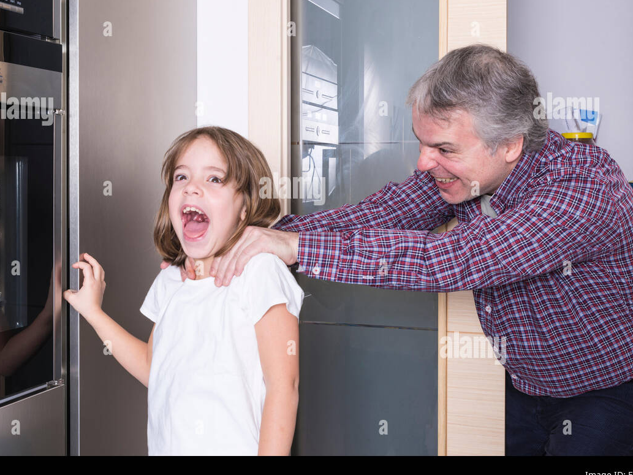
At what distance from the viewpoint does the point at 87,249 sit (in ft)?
4.96

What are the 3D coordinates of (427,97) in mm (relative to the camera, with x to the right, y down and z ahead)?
(233, -295, 1384)

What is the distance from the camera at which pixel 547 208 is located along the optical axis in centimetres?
128

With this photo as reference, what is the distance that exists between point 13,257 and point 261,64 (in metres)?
0.84

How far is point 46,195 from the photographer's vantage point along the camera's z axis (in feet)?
4.70

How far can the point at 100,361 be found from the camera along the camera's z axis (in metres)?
1.57

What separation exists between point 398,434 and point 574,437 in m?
0.51

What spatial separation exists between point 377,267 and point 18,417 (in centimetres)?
83

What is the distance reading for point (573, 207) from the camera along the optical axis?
1.28 m

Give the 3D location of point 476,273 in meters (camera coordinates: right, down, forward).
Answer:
(0.30, 0.07, 1.27)

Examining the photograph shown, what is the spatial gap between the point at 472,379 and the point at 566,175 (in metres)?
0.68

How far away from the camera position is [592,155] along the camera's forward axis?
53.7 inches

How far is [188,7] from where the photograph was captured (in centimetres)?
183

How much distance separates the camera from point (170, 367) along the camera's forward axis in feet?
4.11

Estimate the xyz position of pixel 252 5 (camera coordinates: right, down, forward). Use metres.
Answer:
(-0.18, -0.65, 1.81)

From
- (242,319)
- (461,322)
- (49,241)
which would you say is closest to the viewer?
(242,319)

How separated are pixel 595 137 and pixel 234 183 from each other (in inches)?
84.2

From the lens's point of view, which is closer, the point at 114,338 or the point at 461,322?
the point at 114,338

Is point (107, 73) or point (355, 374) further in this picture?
point (355, 374)

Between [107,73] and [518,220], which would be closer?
[518,220]

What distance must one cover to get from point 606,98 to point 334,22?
161cm

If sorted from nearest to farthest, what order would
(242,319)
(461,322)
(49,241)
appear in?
(242,319) < (49,241) < (461,322)
